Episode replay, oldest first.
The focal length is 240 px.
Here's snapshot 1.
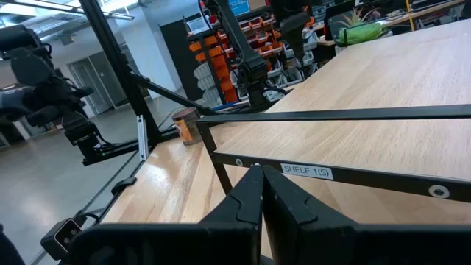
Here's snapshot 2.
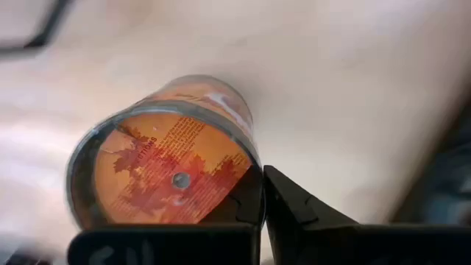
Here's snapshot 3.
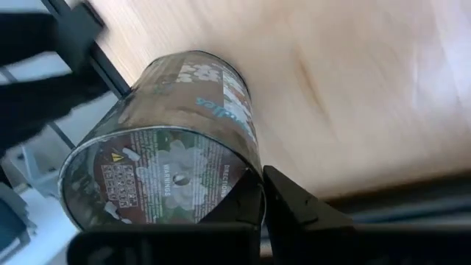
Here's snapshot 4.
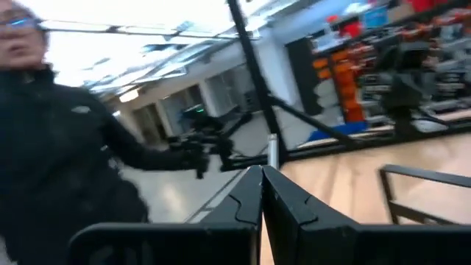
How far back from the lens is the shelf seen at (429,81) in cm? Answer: Roughly 46.2 centimeters.
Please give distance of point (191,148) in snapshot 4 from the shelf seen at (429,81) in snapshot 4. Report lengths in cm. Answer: Roughly 66.1 centimeters.
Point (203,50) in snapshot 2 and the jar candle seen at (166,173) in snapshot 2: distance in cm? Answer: Roughly 11.0 centimeters.
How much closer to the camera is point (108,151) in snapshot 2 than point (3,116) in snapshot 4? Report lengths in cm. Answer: 43.8 centimeters.
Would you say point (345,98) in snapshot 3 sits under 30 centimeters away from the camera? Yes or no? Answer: Yes.
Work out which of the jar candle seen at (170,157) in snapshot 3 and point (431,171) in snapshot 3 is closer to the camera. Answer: The jar candle seen at (170,157) in snapshot 3.
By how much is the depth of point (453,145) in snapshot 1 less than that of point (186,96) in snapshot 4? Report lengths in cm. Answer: 538.5 centimeters.
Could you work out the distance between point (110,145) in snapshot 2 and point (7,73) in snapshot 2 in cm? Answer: Roughly 21.3 centimeters.
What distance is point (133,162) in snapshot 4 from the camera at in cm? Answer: Roughly 85.8 centimeters.
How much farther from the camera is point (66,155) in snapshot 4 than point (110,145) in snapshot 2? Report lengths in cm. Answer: 49.8 centimeters.
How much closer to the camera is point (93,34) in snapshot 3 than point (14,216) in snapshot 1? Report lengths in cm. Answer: 275.7 centimeters.
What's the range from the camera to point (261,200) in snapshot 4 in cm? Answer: Roughly 7.4 centimeters.
